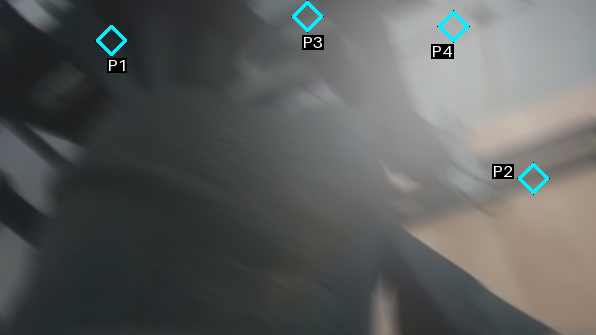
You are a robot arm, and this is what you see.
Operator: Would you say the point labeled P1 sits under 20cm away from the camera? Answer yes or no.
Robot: yes
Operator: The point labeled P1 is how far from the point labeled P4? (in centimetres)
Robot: 283.6cm
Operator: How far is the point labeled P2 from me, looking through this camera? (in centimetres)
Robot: 63.0cm
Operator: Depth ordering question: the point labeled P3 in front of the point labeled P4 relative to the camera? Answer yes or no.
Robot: yes
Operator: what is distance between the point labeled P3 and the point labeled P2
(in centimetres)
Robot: 60.2cm
